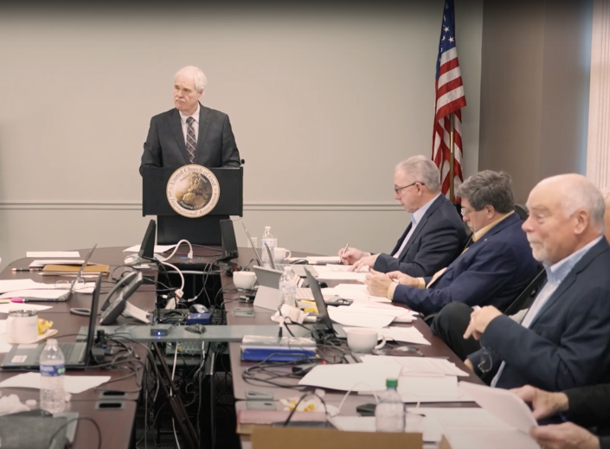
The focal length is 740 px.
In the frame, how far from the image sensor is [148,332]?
238cm

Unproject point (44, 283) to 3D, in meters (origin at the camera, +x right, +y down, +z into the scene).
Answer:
(-1.20, 0.27, 3.43)

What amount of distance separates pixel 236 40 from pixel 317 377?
215 inches

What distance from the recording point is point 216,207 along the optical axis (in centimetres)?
446

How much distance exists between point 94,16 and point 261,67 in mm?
1600

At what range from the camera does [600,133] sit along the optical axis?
542cm

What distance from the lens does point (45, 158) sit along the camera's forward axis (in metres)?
6.90

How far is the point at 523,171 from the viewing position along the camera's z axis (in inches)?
239

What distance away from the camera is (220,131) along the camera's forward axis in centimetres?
506

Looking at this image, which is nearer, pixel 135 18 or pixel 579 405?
pixel 579 405

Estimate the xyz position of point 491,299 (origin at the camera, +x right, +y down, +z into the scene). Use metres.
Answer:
(0.79, 0.32, 3.17)

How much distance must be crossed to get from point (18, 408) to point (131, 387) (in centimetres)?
31

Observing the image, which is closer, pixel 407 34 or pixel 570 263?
pixel 570 263

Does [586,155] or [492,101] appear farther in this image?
[492,101]

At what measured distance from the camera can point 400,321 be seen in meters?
2.72

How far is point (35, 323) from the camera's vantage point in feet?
7.44

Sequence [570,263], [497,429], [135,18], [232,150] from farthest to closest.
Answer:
[135,18]
[232,150]
[570,263]
[497,429]

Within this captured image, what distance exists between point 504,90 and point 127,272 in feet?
13.6

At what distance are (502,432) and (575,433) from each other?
15 centimetres

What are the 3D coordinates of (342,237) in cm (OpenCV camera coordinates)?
(36, 12, 715)

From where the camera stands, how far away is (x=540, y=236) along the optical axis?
7.11 ft

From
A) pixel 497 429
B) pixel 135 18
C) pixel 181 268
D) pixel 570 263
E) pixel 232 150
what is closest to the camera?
pixel 497 429

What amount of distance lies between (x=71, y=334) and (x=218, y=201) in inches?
84.2
